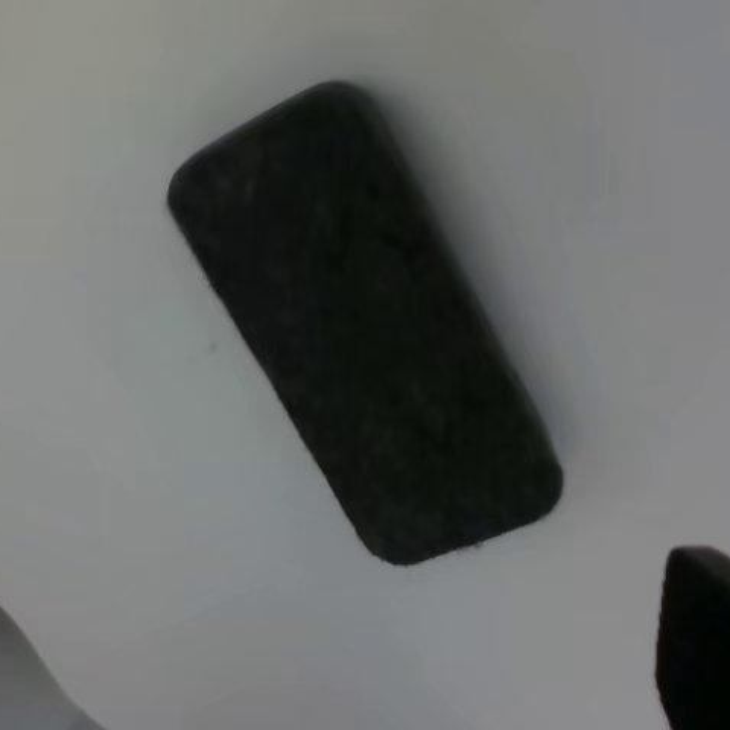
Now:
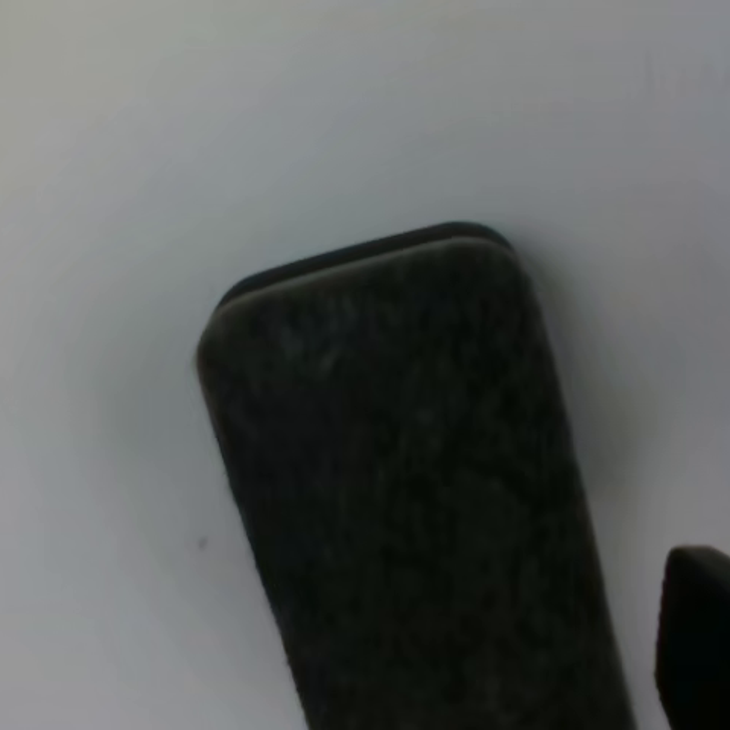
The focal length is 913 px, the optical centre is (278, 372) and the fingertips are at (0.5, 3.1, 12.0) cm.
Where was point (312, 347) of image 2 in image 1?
[236, 181]
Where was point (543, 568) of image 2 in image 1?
[424, 295]
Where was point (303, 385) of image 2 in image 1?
[238, 206]
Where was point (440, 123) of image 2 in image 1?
out of view
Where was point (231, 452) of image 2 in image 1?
[205, 261]
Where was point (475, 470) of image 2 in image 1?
[362, 239]
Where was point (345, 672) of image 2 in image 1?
[318, 399]
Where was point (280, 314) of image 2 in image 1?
[212, 163]
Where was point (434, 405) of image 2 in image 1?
[325, 201]
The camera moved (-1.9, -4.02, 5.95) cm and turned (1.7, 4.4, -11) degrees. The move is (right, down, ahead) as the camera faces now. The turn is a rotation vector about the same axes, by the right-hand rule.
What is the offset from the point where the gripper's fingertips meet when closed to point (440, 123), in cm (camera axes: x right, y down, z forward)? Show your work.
Match in image 1: out of view, so can't triangulate
Depth by eye ≈ 13.8 cm
Right of the camera = (x - centre x) × depth / focal length = (440 - 278) × 13.8 / 913 = 2.4 cm
Down from the camera = (y - centre y) × depth / focal length = (123 - 372) × 13.8 / 913 = -3.8 cm
From the fingertips = (right, down, depth) - fingertips = (2.4, -3.8, 13.8) - (0.5, 3.1, 12.0) = (1.9, -6.9, 1.8) cm
If I closed now, would that point be between the fingertips? no
